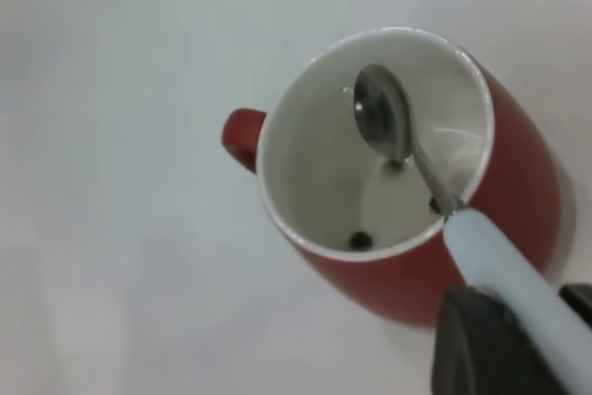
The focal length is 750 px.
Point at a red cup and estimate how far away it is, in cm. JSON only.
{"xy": [330, 189], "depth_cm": 26.7}
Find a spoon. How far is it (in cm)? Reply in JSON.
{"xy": [570, 347], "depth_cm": 11.3}
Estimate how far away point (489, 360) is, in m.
0.098
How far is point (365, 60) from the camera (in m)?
0.252
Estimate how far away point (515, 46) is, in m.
0.315
